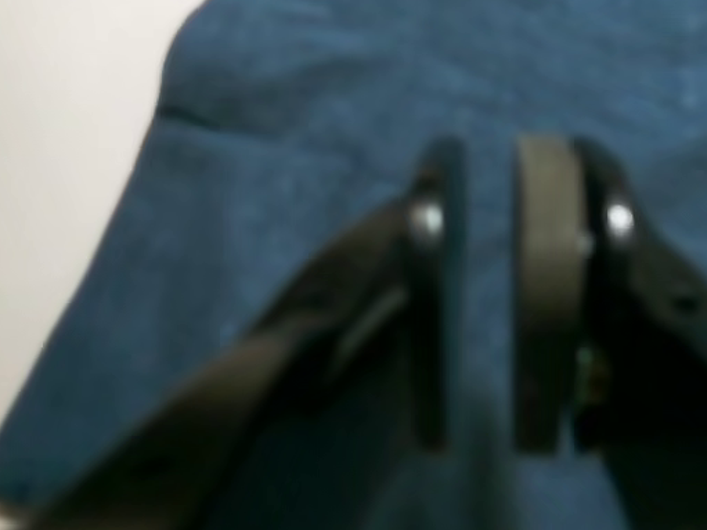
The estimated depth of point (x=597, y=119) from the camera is 17 cm.
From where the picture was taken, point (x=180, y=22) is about 19 cm away.
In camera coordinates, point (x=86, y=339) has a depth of 18 cm.
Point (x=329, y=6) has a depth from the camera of 19 cm.
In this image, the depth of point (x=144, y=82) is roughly 19 cm.
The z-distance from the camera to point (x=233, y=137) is 18 cm.
